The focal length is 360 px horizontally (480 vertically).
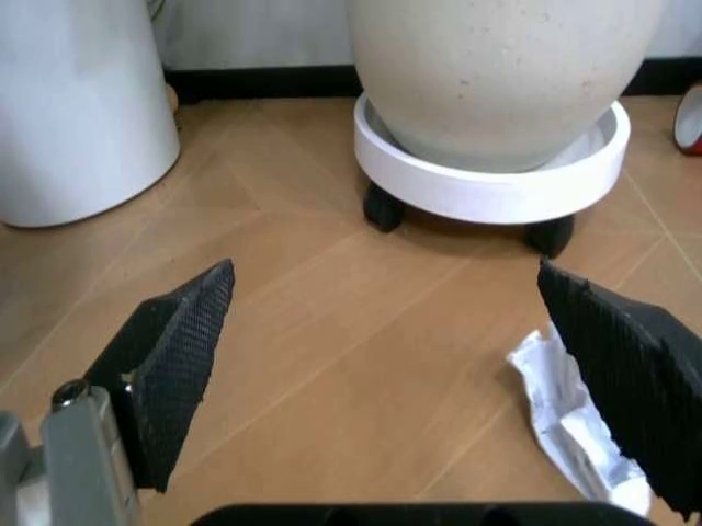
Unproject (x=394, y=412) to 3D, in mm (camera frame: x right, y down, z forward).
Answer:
(47, 110, 354)

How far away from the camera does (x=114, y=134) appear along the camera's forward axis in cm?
61.0

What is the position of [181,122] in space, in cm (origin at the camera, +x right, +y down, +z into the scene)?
(-42.6, -27.7, 90.9)

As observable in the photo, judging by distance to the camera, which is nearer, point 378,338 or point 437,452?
point 437,452

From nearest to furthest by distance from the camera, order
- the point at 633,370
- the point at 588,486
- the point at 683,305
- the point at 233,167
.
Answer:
the point at 633,370, the point at 588,486, the point at 683,305, the point at 233,167

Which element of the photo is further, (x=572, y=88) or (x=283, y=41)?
(x=283, y=41)

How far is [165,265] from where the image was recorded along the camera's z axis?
527 millimetres

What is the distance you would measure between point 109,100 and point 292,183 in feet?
1.052

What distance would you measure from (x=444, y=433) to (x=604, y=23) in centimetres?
32.8

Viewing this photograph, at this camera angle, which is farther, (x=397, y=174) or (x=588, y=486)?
(x=397, y=174)

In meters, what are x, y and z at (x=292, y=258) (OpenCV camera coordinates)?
(-0.079, -0.008, 0.517)

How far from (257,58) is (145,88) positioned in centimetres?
36.6

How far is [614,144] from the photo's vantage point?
17.30 inches

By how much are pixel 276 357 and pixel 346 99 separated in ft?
2.161

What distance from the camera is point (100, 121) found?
1.931 ft

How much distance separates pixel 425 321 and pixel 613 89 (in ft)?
0.908

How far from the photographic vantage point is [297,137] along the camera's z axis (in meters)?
0.790

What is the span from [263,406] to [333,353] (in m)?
0.087

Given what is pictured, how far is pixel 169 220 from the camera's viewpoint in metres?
0.608

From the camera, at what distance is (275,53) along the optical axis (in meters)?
0.932

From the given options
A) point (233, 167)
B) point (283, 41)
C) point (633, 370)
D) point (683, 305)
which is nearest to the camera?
point (633, 370)

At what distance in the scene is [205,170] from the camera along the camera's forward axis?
723mm

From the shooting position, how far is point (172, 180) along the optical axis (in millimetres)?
705
